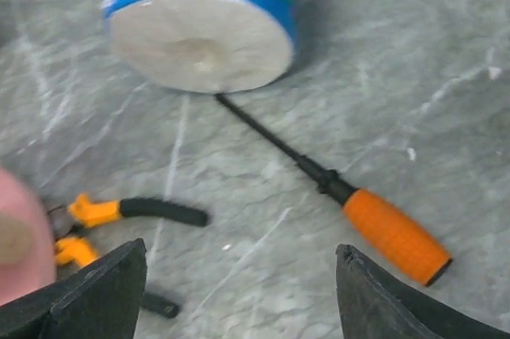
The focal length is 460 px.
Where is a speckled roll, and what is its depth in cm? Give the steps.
Position in the image: (198, 3)
Endpoints: (105, 18), (294, 18)
Apparent size = 294 - 105 = 189 px
True size ≈ 10.1 cm
Distance = focal length × true size / apparent size = 460 × 10.1 / 189 = 24.6 cm
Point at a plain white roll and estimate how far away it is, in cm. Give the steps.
Position in the image: (205, 42)
Endpoints: (110, 43), (292, 43)
Apparent size = 292 - 110 = 182 px
True size ≈ 10.4 cm
Distance = focal length × true size / apparent size = 460 × 10.4 / 182 = 26.3 cm
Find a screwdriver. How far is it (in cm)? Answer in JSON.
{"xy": [410, 249], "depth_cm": 24.7}
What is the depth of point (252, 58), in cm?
27.7
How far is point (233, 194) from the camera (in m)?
0.303
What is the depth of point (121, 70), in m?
0.347
